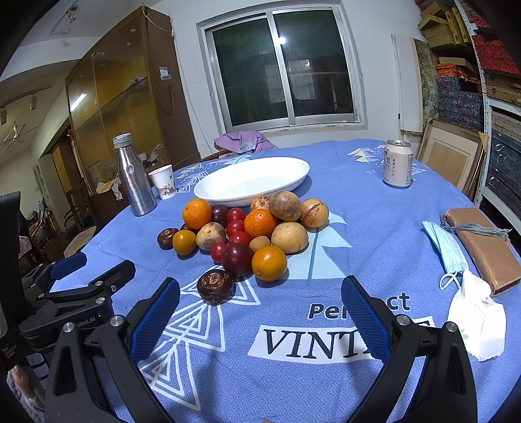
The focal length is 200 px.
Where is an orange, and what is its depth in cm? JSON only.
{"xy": [198, 210], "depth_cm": 28.1}
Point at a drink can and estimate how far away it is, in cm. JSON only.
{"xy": [399, 152], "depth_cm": 29.9}
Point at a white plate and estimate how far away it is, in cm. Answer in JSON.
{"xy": [234, 185], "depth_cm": 46.9}
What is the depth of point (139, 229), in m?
0.386
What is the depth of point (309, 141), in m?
1.412
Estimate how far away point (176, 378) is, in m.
0.122
